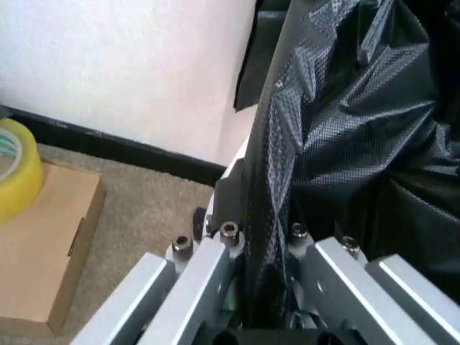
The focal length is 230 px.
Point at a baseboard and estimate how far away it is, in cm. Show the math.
Pixel: (50, 132)
Endpoints: (111, 160), (117, 137)
Apparent span = √((117 - 111)² + (160 - 137)²) = 24 px
Real span ≈ 4.8 cm
Depth = focal length × real span / apparent span = 230 × 4.8 / 24 = 46.0 cm
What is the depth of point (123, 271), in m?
0.39
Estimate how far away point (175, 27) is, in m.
0.34
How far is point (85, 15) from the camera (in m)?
0.33
